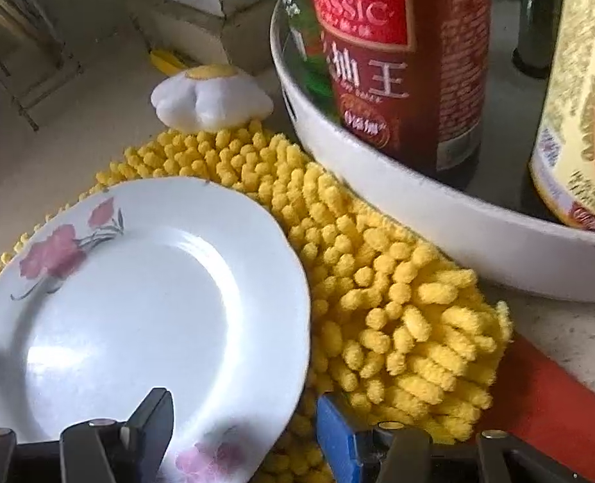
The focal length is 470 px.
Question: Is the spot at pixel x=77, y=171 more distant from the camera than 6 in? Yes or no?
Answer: yes

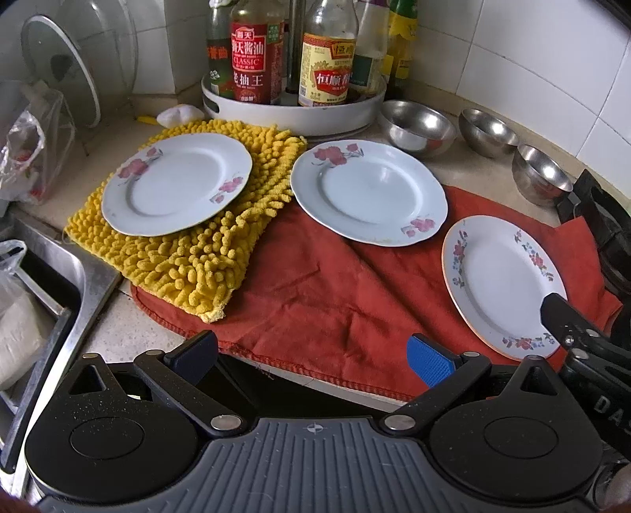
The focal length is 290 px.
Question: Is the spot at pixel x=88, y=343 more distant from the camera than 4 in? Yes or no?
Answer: yes

